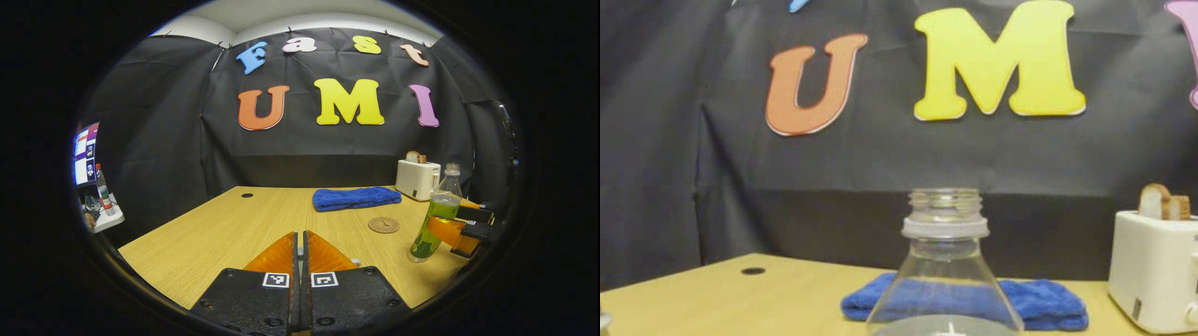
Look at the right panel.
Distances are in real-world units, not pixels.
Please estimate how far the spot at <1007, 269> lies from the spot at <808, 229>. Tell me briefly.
Around 0.532 m.

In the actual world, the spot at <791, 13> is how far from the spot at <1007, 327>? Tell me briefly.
They're about 1.338 m apart.

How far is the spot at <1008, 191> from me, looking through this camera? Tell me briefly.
Maybe 0.672 m.

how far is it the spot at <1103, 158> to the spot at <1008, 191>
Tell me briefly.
Just about 0.203 m.

